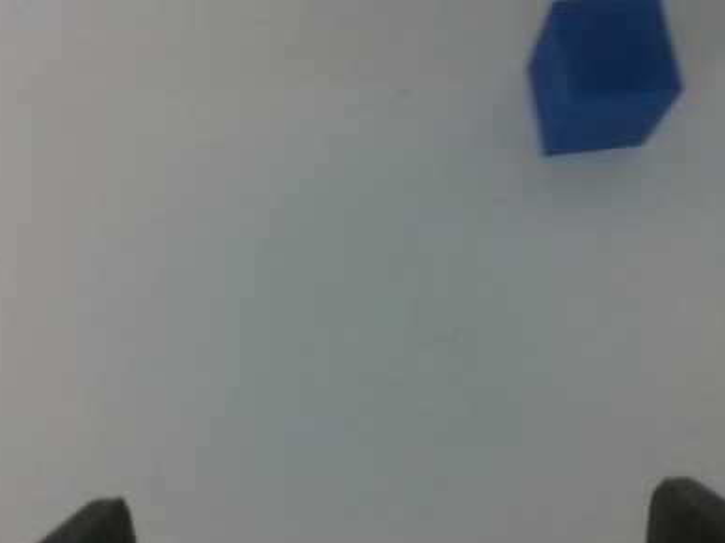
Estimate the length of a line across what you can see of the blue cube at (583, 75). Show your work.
True size: about 6.6 cm
Opposite edges: (531, 81), (673, 65)
Size in pixels = sqrt((673 - 531)^2 + (81 - 65)^2) = 143 px
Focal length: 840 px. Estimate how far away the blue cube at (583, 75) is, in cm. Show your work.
Depth = focal length * true size / size in pixels = 840 * 6.6 / 143 = 38.8 cm
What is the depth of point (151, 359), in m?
0.384
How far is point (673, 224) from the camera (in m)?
0.413
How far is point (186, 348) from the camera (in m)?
0.386
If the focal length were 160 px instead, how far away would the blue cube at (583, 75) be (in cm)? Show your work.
Depth = focal length * true size / size in pixels = 160 * 6.6 / 143 = 7.4 cm
